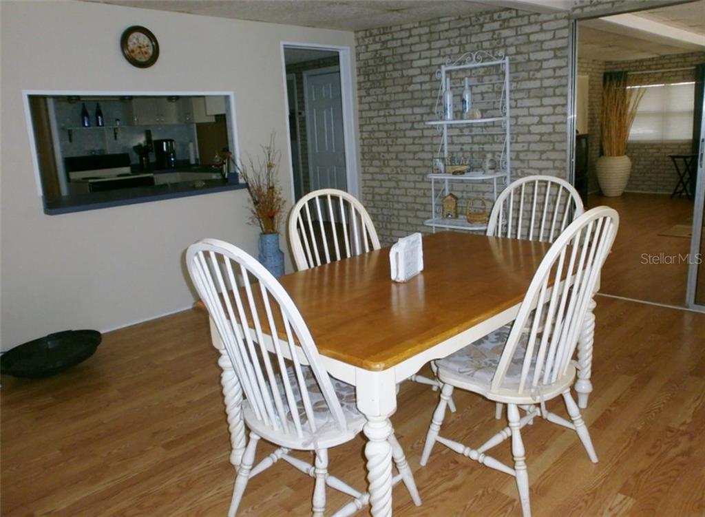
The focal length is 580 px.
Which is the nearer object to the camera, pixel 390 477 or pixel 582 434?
pixel 390 477

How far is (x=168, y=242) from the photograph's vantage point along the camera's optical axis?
4.18 m

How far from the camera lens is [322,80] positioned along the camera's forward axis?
6.78 metres

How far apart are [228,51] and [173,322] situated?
2.03m

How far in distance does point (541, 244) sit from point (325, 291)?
3.62 feet

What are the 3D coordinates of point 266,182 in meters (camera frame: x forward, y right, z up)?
(4.68, -0.69, 0.61)

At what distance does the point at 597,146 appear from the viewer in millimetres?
5281

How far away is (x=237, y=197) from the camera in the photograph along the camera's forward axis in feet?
14.9

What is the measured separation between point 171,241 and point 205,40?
147 centimetres

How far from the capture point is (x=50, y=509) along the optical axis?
2115 mm

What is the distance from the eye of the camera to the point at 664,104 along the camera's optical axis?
5148 millimetres

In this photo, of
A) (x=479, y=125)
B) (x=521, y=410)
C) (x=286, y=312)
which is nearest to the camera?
(x=286, y=312)

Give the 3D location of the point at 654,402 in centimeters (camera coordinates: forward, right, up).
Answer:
(265, 137, -65)

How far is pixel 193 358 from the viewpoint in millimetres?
3416

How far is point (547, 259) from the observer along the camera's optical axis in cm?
169

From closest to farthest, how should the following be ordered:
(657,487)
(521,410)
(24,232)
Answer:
(657,487) → (521,410) → (24,232)

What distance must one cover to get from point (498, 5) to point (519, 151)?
1.12 meters

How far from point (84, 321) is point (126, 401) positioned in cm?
112

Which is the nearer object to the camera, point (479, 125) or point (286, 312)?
point (286, 312)

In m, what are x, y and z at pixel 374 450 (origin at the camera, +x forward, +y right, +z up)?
(1.58, 0.06, -0.52)

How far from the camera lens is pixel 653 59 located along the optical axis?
207 inches

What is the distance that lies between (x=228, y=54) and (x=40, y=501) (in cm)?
328

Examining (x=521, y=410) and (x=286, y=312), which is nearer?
(x=286, y=312)
